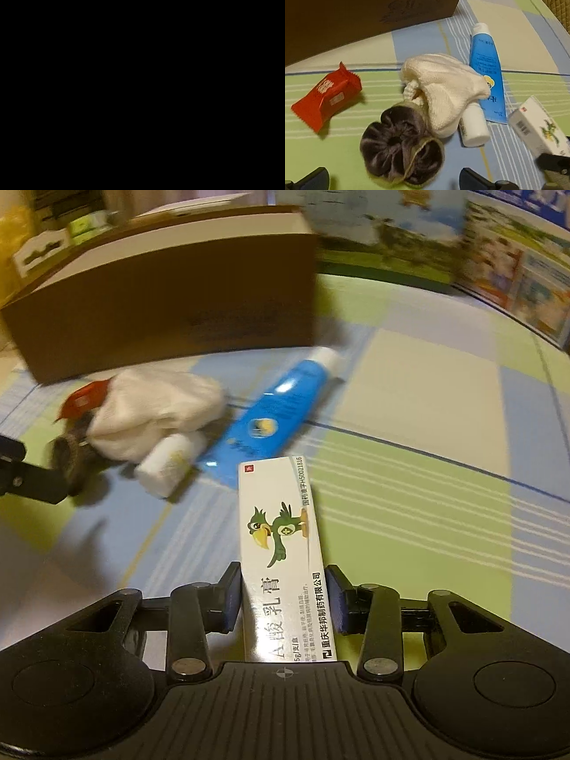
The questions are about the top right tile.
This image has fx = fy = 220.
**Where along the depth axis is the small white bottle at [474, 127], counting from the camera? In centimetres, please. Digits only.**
19.6

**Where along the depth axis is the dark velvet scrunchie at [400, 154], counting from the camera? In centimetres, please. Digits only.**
16.5

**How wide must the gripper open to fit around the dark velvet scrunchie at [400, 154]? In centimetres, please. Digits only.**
6.1

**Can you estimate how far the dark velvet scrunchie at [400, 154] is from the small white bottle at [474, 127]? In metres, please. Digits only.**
0.077

